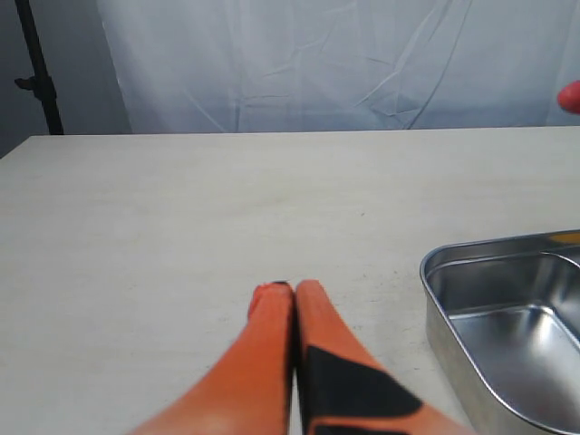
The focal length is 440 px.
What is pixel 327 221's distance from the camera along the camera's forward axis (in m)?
0.479

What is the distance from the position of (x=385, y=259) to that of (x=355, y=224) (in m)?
0.063

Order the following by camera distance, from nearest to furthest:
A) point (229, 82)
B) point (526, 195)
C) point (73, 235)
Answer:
1. point (73, 235)
2. point (526, 195)
3. point (229, 82)

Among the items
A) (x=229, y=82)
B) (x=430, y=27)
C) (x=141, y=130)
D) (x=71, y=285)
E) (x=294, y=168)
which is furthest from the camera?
(x=141, y=130)

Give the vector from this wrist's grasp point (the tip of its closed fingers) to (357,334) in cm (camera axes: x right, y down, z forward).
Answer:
(5.1, 7.5, 22.6)

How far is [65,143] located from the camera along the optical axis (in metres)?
0.677

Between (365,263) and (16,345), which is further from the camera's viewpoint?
(365,263)

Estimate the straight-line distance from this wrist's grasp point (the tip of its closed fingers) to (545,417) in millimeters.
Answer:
256

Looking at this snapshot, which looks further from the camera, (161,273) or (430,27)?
(430,27)

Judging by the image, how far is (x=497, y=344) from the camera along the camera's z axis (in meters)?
0.335

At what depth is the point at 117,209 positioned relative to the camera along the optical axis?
51.1 centimetres

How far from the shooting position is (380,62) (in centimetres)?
70.4

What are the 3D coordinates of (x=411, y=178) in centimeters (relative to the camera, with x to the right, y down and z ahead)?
(15.2, -2.2, 55.4)

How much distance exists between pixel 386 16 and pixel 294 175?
0.292 metres

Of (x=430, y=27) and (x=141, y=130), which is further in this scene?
(x=141, y=130)

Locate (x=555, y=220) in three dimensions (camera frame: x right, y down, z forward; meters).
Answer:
(0.276, 0.025, 0.468)

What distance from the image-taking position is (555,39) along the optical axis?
675 mm

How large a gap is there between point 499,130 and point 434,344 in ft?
1.517

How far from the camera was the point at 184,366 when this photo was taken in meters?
0.326

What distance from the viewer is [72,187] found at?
22.04 inches

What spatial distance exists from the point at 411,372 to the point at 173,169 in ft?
1.314

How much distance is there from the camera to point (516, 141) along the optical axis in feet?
2.091

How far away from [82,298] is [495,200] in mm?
435

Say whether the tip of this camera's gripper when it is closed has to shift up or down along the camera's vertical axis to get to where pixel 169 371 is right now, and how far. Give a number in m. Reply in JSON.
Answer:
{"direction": "down", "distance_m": 0.093}

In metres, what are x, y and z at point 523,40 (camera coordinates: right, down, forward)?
(0.353, -0.236, 0.678)

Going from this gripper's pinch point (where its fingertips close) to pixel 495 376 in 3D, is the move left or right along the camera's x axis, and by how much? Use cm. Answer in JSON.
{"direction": "right", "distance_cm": 14.1}

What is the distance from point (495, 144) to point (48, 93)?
2.281 ft
